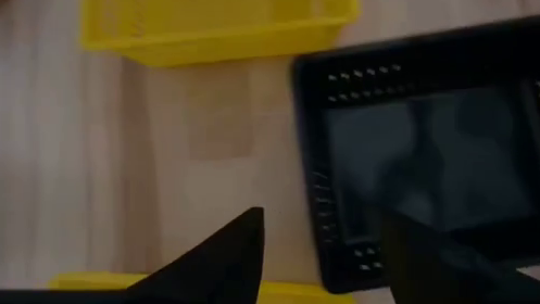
Does the camera see the black basket at (468, 163) at a greater distance than the surface at (143, 127)? No.
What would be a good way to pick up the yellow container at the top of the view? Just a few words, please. Grip it gently by its rim.
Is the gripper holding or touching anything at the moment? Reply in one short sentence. The gripper doesn't appear to be holding anything.
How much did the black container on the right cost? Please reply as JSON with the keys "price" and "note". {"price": null, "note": "The photo can't show what the container cost."}
Which of the two, the surface at (234, 237) or the surface at (227, 186), is further from the camera? The surface at (227, 186).
